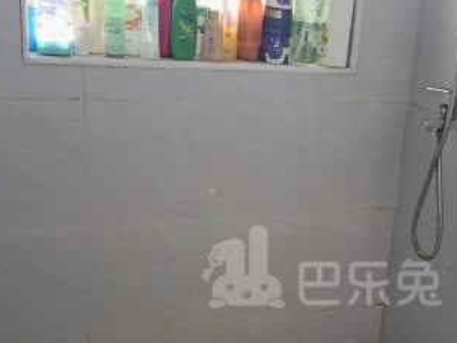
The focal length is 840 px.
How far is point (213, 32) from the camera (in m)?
2.061
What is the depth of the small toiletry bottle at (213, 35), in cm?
207.9
